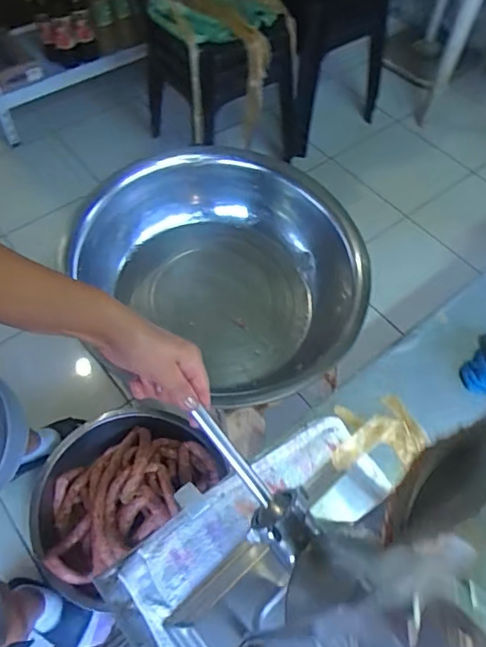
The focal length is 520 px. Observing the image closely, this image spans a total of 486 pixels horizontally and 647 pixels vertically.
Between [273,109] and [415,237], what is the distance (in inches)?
29.32

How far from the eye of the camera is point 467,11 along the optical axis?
1775 mm

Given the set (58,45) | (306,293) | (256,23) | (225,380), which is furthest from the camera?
(58,45)

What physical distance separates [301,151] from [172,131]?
498mm

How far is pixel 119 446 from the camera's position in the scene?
4.273ft

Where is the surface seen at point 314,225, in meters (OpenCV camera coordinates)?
(0.161, -0.221, 1.177)

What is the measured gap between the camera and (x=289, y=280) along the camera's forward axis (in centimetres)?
119.9

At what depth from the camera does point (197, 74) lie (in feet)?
5.093

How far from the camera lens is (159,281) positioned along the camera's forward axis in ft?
3.994

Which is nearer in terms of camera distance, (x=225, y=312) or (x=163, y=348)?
(x=163, y=348)

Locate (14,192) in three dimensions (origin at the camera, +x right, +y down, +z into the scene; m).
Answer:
(-0.875, -0.501, 1.998)

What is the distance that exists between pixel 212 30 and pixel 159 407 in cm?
107.3

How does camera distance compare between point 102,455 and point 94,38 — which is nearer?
point 102,455

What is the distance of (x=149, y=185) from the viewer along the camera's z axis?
117.2 centimetres

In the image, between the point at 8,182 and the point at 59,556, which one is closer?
the point at 59,556

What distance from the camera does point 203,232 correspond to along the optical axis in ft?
4.047

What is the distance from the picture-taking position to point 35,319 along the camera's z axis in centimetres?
48.0

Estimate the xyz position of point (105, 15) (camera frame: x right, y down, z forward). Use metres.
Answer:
(-0.504, -1.134, 1.919)

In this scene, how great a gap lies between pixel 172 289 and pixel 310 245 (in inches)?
13.11

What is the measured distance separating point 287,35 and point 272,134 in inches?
22.03

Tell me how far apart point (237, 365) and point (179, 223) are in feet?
1.236

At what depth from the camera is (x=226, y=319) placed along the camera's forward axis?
3.762 ft

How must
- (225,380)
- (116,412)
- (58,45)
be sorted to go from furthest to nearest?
(58,45) → (116,412) → (225,380)
